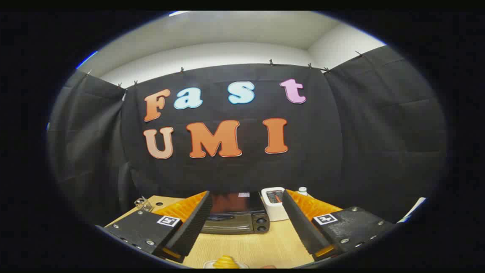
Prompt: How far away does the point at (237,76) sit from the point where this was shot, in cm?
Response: 87.5

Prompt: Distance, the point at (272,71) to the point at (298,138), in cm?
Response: 61.1

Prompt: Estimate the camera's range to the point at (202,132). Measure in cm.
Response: 88.5

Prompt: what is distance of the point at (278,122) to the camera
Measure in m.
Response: 0.838

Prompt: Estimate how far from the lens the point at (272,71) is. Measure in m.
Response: 0.859

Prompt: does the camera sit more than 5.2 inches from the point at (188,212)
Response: No

